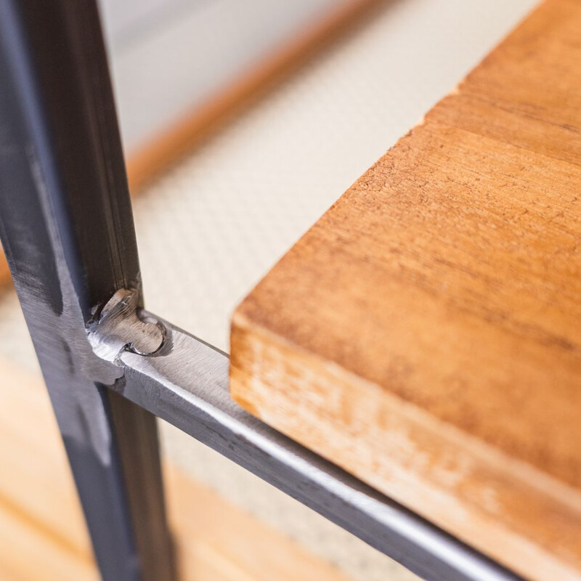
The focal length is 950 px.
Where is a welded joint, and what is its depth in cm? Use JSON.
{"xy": [125, 328], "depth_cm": 27.0}
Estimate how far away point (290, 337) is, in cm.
20.7
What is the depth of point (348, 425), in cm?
21.1
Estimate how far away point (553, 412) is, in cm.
19.7
